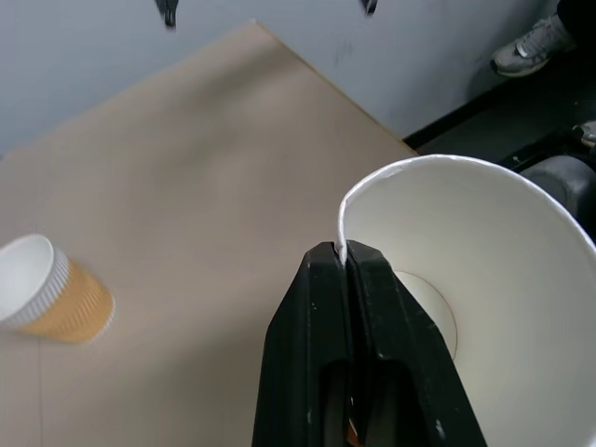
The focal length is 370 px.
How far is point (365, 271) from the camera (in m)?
0.073
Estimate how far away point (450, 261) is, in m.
0.132
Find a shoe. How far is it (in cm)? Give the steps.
Position in the image: (526, 55)
Edge pixels: (522, 36), (542, 67)
Size in the image = √((542 - 522)² + (67 - 36)²) = 37 px
True size ≈ 9.9 cm
Distance = focal length · true size / size in the image = 370 · 9.9 / 37 = 99.0 cm
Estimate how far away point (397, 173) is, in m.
0.095
